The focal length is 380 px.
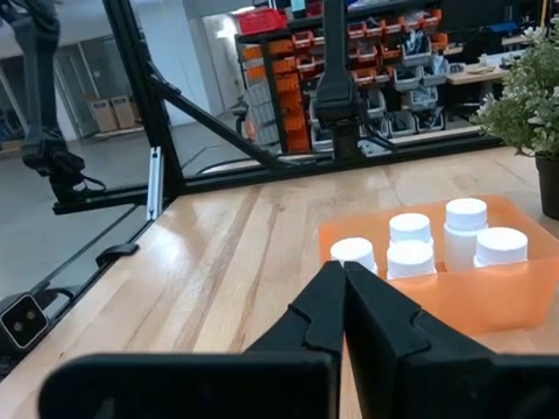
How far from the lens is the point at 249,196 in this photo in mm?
714

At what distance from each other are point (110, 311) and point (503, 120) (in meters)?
0.487

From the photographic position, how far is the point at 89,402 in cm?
3.7

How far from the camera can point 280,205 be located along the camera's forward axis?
637 millimetres

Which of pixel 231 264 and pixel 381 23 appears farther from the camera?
pixel 381 23

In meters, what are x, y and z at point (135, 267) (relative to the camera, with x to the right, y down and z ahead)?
(-0.197, 0.080, 0.529)

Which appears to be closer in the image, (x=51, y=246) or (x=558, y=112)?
(x=558, y=112)

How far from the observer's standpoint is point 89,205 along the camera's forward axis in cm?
83.6

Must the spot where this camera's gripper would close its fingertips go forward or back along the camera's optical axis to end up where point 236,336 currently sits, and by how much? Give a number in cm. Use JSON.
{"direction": "forward", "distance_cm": 24.2}

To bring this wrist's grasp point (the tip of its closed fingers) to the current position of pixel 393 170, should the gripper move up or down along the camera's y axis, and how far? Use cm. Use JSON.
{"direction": "up", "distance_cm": 9.1}

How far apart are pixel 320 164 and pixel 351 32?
1.787 m

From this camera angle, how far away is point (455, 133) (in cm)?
76.7

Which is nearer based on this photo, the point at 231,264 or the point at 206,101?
the point at 231,264

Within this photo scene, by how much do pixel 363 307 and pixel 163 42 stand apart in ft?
16.773

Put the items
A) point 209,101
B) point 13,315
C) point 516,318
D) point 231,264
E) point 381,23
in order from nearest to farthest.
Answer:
point 516,318 → point 13,315 → point 231,264 → point 381,23 → point 209,101

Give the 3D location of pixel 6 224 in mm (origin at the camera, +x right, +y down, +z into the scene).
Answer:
(-2354, 126, 3368)

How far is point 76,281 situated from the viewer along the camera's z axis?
512mm

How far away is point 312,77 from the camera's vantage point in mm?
2486

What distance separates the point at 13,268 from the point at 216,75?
311.6cm

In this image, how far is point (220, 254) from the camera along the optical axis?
513 millimetres

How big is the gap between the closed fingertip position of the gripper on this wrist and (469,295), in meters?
0.204

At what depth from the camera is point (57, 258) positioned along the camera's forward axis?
2500mm

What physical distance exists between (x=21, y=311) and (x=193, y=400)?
1.479 ft

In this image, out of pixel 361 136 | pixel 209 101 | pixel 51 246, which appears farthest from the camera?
pixel 209 101

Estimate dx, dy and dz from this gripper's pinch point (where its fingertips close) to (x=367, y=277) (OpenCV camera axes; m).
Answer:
(0.004, -0.002, -0.018)

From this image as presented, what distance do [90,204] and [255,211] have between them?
42.2 cm

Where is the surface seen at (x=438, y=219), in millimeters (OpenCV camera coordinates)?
(160, 10, 366)
